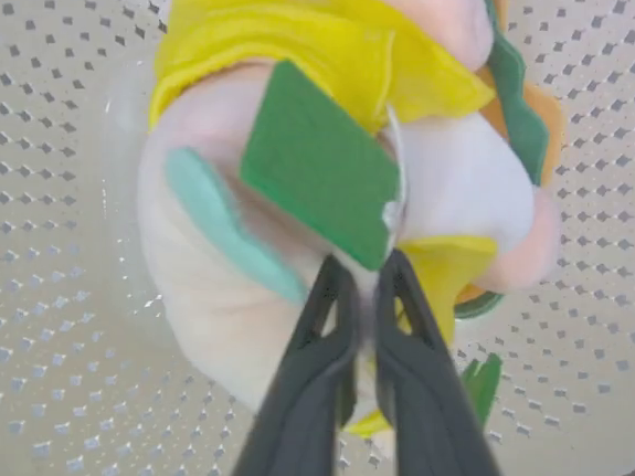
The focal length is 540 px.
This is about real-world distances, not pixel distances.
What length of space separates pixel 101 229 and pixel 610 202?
25.8 centimetres

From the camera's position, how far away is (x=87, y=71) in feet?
0.90

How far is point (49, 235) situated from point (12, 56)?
77mm

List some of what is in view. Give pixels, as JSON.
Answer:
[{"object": "plush toy", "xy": [341, 59]}]

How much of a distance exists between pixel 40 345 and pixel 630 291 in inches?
10.18

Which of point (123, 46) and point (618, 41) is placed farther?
point (123, 46)

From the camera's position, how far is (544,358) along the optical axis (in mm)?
264

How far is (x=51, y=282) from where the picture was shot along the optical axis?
10.02 inches

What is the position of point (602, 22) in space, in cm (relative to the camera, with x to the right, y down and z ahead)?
(12.9, -9.8, 23.2)

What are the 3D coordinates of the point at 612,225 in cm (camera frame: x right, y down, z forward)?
(14.5, -0.6, 25.4)

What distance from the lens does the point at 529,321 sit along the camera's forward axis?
288 millimetres

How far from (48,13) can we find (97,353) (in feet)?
0.49

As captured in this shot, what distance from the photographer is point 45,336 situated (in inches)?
9.61

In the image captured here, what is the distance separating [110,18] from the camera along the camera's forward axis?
0.26m

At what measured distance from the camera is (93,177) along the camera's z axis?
28.9 cm

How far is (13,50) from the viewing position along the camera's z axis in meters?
0.23
